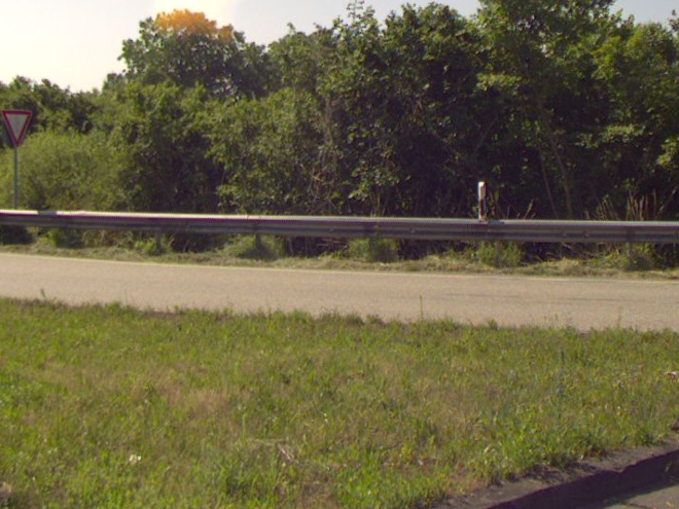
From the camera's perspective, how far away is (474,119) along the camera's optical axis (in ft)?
74.9

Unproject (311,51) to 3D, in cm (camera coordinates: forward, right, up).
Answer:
(2441, -70, 470)

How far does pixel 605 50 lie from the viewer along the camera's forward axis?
23.6 meters

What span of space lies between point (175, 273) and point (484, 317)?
582 centimetres

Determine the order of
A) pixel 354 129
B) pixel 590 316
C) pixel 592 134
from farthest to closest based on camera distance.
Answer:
pixel 354 129
pixel 592 134
pixel 590 316

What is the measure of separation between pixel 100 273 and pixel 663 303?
7.75 meters

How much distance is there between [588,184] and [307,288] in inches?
537

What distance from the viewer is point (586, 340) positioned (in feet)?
28.5

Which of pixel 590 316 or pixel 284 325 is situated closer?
pixel 284 325

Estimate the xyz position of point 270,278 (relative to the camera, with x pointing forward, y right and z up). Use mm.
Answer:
(14478, -995, -314)

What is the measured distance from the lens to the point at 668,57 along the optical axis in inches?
901

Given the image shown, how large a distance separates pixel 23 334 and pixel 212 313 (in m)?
1.99

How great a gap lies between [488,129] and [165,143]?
894 centimetres

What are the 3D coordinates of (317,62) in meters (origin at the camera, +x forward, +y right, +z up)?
(24.51, -0.56, 4.48)

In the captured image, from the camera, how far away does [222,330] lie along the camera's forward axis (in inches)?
339

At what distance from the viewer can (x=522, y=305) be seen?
38.4ft

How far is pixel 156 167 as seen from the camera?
92.9 ft

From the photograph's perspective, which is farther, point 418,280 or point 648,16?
point 648,16

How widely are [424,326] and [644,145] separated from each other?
16466mm

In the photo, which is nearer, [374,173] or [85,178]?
[374,173]

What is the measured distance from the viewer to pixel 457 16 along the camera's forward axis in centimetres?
2242

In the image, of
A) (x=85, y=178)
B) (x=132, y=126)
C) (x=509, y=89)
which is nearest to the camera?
(x=509, y=89)

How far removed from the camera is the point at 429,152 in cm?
2347
